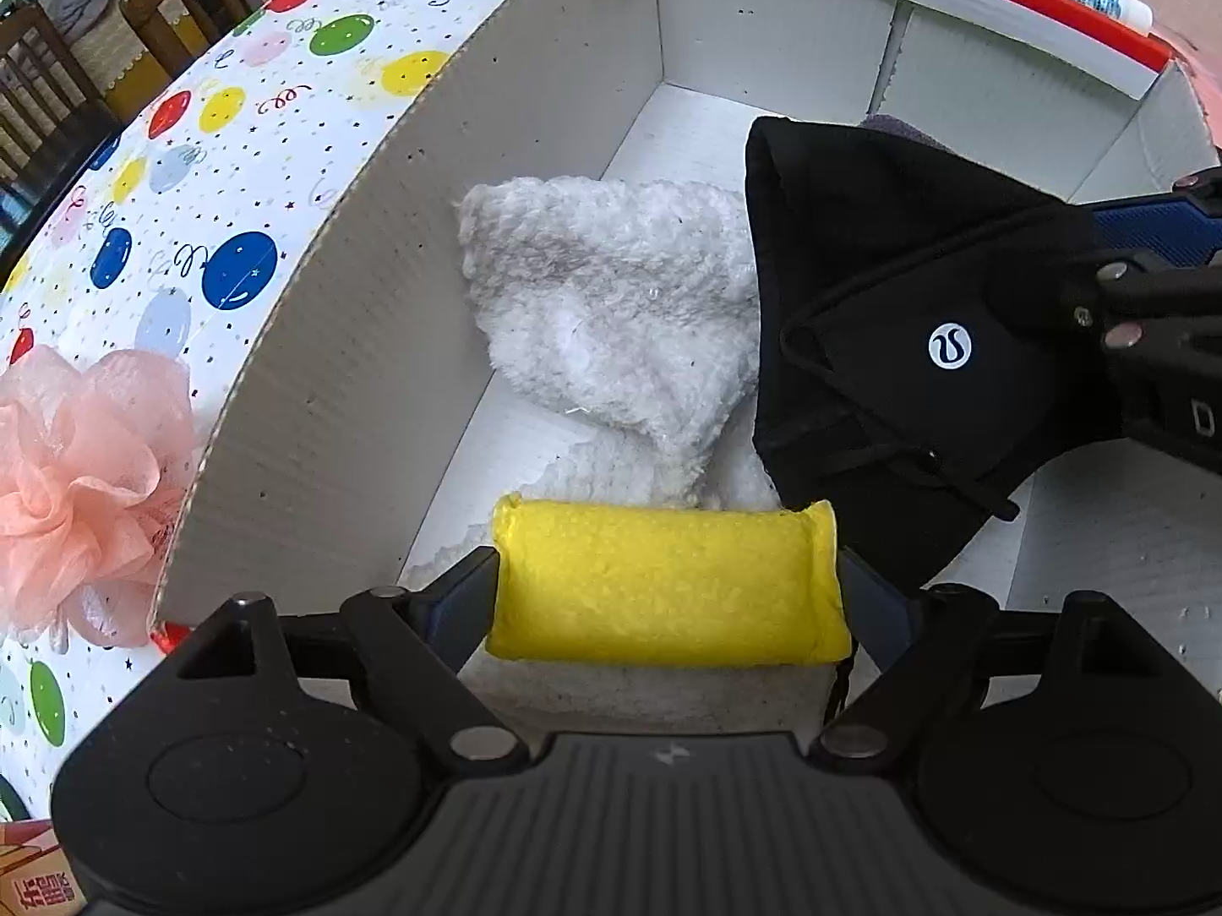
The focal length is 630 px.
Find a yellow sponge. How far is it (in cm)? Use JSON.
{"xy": [668, 578], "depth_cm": 13.3}
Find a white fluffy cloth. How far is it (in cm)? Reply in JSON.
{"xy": [609, 299], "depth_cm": 18.3}
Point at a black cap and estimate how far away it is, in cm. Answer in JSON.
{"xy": [888, 316], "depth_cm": 15.1}
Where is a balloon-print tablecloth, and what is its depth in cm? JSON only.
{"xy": [212, 164], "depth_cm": 27.4}
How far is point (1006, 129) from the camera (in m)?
0.210
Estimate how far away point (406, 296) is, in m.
0.155
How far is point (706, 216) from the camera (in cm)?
18.4
